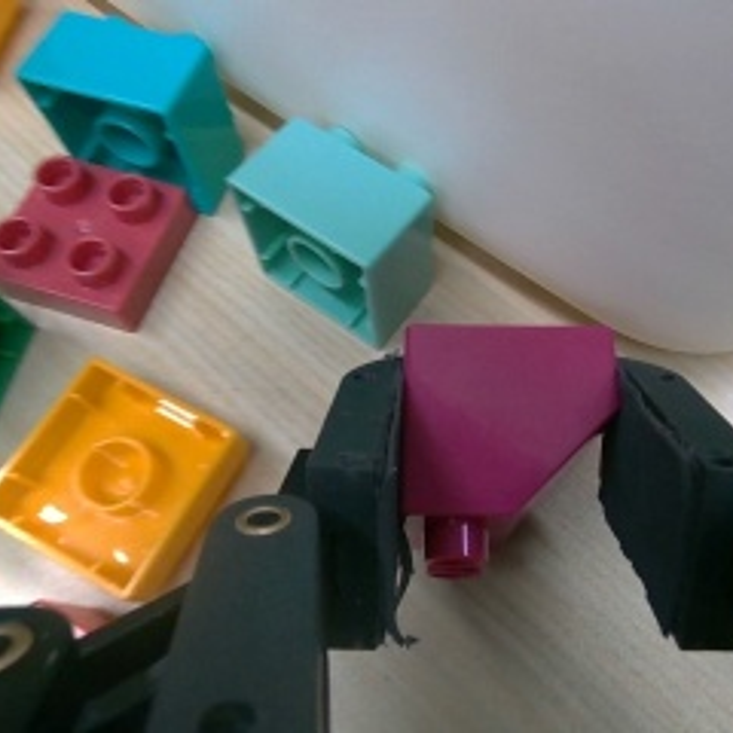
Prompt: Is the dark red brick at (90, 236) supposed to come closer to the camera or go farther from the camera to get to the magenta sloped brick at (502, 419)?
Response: closer

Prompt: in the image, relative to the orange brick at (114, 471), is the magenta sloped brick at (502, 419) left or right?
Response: right

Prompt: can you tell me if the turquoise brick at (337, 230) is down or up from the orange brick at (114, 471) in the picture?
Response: up

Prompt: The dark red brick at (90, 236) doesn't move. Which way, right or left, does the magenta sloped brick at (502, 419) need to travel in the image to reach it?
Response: left

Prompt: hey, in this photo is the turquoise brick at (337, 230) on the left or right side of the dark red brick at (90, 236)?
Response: right

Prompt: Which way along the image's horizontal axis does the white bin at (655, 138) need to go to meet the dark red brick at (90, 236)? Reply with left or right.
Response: left

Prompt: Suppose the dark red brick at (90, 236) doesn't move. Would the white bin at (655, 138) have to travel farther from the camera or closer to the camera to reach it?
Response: farther

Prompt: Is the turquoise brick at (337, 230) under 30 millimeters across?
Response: no

